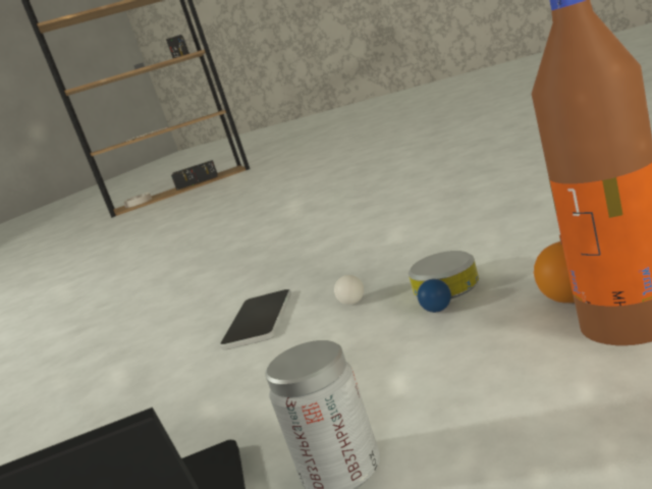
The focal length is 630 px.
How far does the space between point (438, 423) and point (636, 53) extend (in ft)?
7.49

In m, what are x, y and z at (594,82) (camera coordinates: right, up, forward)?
(0.211, 0.128, 0.492)

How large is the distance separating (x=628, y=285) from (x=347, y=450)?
27.9 cm

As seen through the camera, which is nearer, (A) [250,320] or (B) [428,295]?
(B) [428,295]

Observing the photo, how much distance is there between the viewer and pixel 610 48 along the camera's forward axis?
497 millimetres

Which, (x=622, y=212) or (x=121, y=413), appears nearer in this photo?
(x=622, y=212)

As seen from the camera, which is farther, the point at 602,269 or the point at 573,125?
the point at 602,269

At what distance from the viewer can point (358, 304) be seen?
0.84 meters

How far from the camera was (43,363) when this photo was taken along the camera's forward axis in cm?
100.8

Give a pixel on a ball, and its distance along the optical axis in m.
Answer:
[348,289], 0.826 m

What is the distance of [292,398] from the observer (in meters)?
0.46

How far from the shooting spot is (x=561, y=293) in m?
0.64

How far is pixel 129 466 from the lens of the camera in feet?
0.97

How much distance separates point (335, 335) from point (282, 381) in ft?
1.02

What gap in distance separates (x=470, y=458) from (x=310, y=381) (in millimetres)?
140

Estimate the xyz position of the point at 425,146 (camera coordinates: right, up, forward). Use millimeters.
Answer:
(289, 286, 1830)

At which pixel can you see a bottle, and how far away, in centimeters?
[604,180], 51.4 centimeters

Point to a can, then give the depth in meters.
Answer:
(446, 271), 0.760 meters

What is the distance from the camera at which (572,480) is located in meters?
0.43

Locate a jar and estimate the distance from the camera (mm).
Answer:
(322,416), 461 mm

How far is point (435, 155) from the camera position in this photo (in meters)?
1.65
